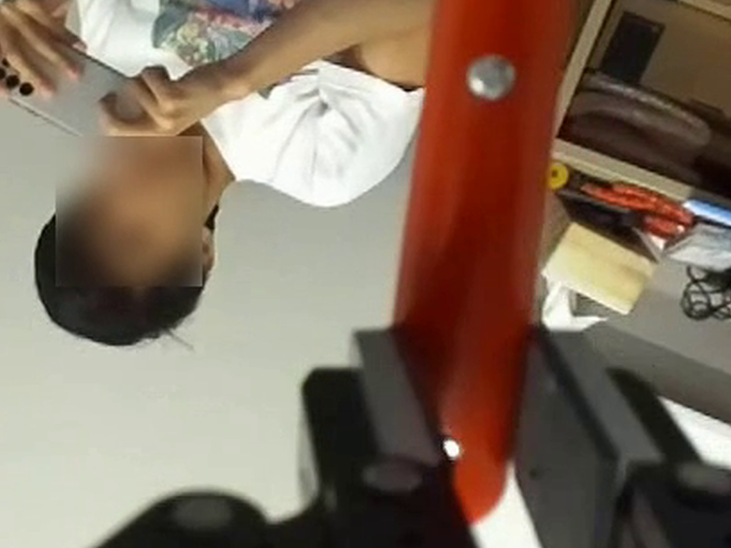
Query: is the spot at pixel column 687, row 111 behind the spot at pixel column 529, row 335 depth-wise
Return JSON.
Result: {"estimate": true}
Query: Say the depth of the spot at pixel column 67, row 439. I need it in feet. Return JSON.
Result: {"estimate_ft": 8.1}
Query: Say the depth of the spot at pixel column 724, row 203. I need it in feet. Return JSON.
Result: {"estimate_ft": 5.8}
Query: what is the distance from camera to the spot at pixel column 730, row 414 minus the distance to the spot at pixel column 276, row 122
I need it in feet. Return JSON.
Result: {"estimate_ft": 1.4}
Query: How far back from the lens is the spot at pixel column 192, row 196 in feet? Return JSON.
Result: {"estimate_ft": 5.5}
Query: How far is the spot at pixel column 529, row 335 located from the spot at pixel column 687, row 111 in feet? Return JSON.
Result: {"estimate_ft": 5.7}
